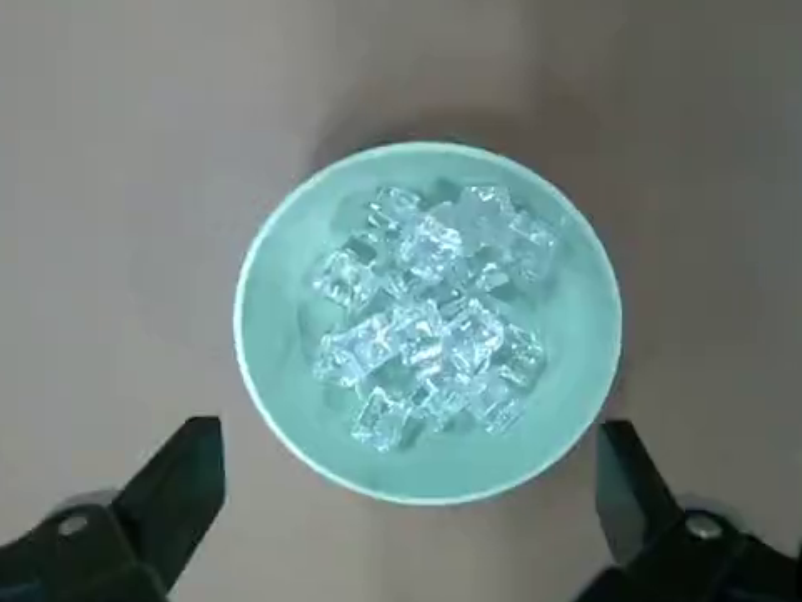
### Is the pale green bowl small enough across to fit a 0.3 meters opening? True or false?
true

